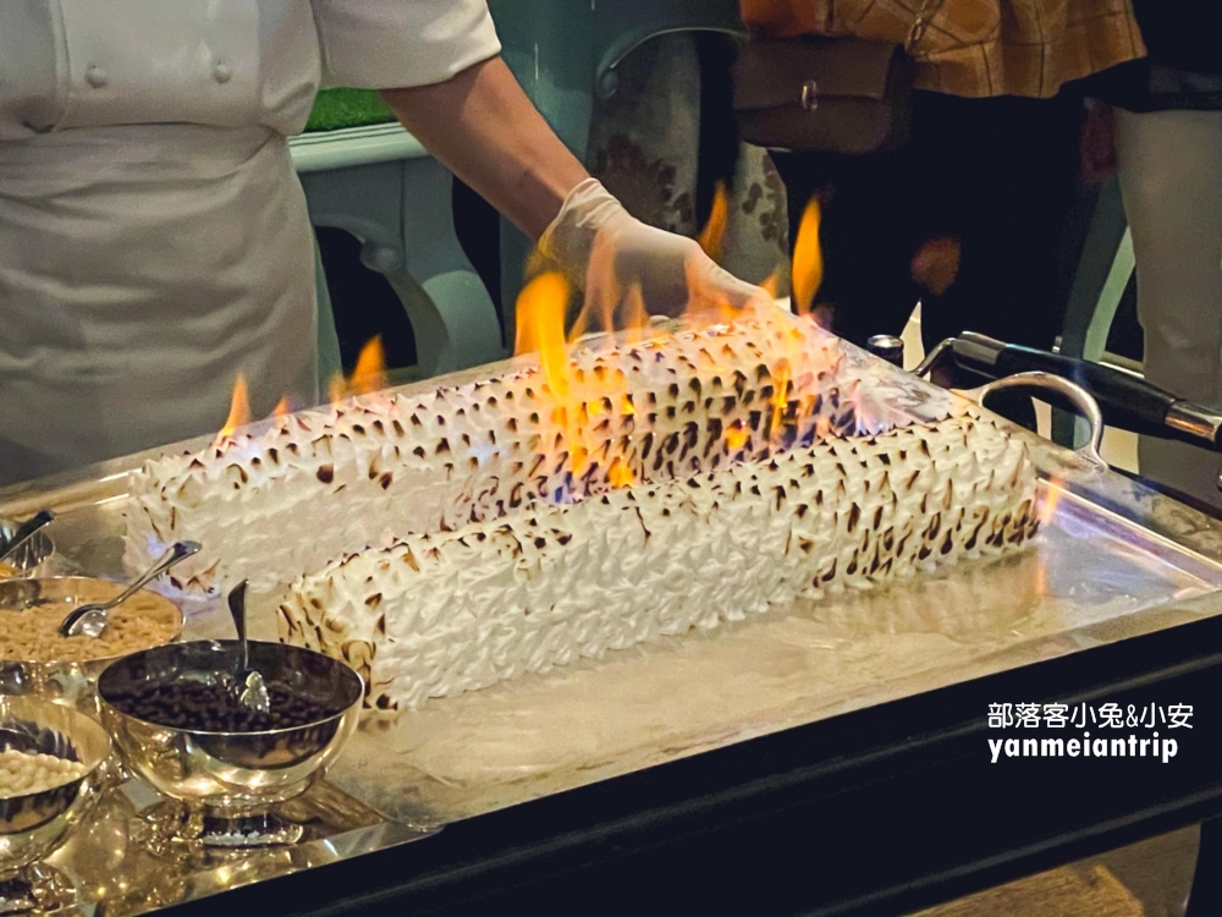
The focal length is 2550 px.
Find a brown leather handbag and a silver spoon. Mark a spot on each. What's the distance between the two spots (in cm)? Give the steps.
Brown leather handbag: pixel (824, 94), depth ≈ 251.6 cm
Silver spoon: pixel (99, 609), depth ≈ 155.6 cm
Difference in the image plane ≈ 69.1 cm
Depth difference = 251.6 − 155.6 = 96.0 cm
Total distance = √(difference in the image plane² + depth difference²) = √(69.1² + 96.0²) = 118.3 cm
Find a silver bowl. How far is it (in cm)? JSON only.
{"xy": [232, 751], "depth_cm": 138.1}
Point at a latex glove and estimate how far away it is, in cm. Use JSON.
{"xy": [637, 259], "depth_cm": 209.6}
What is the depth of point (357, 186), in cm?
295.5
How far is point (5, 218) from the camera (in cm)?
195.5
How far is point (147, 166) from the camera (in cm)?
196.5
